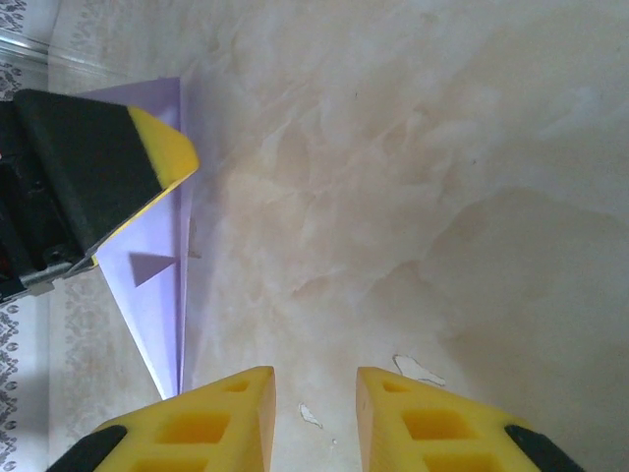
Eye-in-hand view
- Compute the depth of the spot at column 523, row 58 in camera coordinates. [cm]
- 9 cm
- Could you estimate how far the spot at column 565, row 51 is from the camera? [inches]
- 3 in
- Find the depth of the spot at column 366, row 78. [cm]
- 12 cm
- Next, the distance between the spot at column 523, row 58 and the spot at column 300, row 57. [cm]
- 9 cm
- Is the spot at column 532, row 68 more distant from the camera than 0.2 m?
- Nope
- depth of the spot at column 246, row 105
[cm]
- 18 cm
